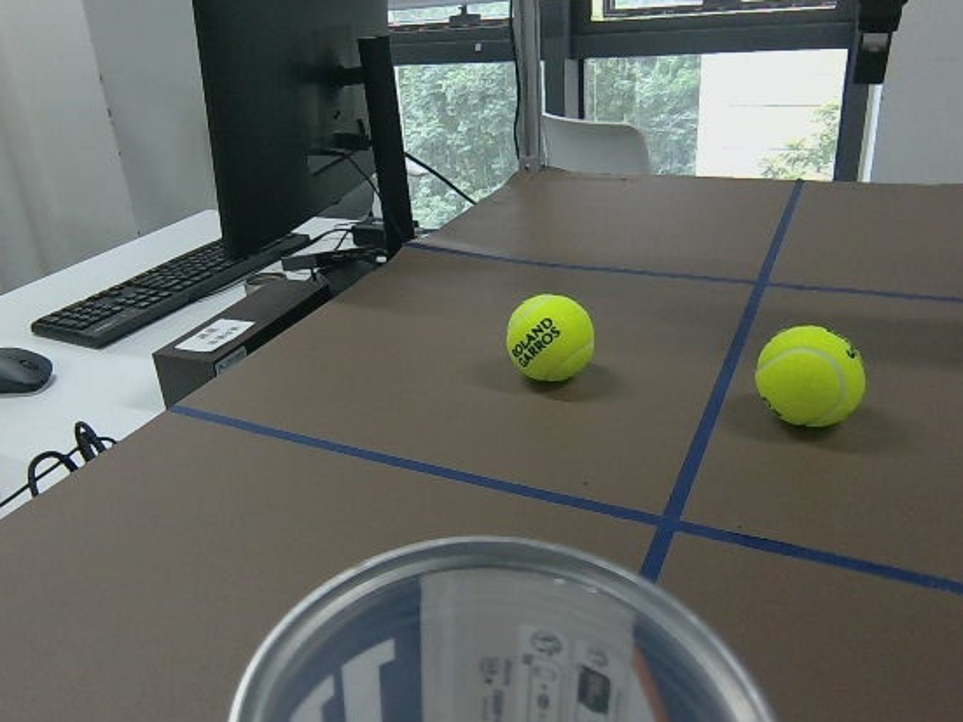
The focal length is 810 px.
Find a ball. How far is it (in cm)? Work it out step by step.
Location: (810, 380)
Endpoints: (810, 326), (810, 425)
Size in pixels = 425 - 326 = 99 px
Physical size: about 6.7 cm
Depth = focal length * physical size / size in pixels = 810 * 6.7 / 99 = 54.8 cm
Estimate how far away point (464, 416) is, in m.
0.61
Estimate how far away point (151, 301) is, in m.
1.13
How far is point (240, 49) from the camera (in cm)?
83.5
